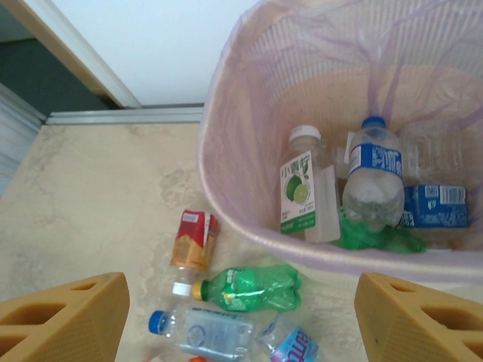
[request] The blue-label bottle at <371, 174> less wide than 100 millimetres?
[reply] Yes.
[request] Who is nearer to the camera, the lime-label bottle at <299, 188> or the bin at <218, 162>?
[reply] bin
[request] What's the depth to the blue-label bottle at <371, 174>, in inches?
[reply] 12.2
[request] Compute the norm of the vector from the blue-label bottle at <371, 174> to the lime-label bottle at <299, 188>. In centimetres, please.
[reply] 7.9
